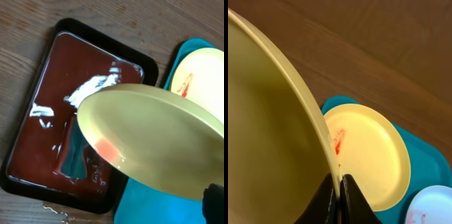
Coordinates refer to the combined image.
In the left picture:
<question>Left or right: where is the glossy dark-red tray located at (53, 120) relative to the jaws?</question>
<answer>Left</answer>
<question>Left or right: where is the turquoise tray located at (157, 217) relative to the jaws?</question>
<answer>Right</answer>
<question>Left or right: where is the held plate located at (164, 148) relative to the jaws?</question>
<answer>Right</answer>
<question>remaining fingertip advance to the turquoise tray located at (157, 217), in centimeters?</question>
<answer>Roughly 22.7 cm</answer>
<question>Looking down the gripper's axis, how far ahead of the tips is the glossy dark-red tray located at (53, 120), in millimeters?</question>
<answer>Roughly 249 mm</answer>
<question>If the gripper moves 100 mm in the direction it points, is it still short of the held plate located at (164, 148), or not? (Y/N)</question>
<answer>Y</answer>
